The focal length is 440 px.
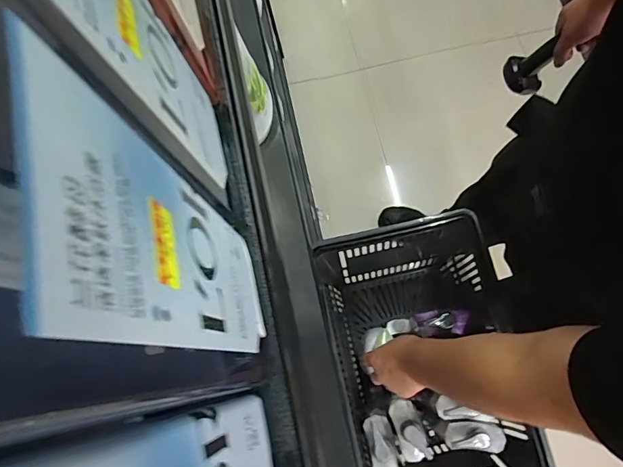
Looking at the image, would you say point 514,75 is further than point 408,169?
No

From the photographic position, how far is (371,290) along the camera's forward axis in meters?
1.02

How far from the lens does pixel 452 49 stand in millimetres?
1657

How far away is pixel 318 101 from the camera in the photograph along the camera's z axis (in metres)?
1.69

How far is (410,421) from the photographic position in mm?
749

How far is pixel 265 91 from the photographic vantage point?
0.59 metres

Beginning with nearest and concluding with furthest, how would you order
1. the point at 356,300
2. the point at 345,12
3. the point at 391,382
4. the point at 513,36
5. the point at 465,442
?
1. the point at 391,382
2. the point at 465,442
3. the point at 356,300
4. the point at 513,36
5. the point at 345,12

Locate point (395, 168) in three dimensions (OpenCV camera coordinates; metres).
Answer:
(0.346, -0.264, 1.794)

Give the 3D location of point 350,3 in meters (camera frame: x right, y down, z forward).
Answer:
(0.164, -0.947, 1.852)

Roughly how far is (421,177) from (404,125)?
0.722ft

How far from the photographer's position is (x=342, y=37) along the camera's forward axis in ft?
6.10

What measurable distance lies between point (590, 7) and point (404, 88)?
1.15 meters

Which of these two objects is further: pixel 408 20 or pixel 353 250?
pixel 408 20

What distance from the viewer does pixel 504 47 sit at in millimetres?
1630

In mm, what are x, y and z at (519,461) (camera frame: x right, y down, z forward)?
(362, 397, 722)

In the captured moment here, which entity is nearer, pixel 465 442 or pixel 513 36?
pixel 465 442

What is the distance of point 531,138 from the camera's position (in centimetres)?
57.0

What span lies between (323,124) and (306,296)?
1.27m

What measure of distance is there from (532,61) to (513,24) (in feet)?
3.61

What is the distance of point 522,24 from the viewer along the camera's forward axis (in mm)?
1625

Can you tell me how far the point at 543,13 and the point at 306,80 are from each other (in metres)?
0.92

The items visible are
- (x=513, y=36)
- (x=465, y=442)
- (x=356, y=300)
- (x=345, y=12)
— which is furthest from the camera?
(x=345, y=12)

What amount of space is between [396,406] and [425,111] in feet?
4.25
